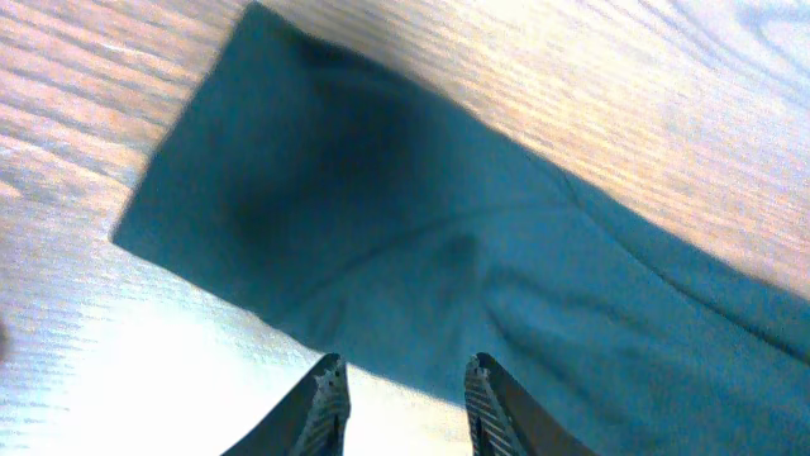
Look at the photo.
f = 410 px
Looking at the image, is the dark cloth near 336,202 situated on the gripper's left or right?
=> left
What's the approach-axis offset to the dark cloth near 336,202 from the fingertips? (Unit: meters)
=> 0.110 m
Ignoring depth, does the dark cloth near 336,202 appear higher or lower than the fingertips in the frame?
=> higher
